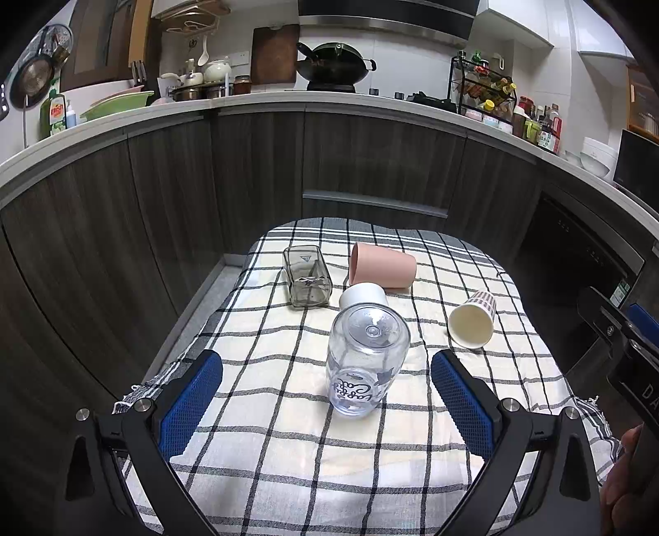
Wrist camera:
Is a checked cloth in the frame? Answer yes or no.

Yes

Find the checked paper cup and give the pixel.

column 472, row 323

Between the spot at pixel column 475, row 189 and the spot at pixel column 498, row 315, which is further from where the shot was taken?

The spot at pixel column 475, row 189

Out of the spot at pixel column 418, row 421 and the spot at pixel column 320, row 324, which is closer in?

The spot at pixel column 418, row 421

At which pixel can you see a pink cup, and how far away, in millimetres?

column 381, row 265, 395 mm

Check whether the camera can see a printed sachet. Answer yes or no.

No

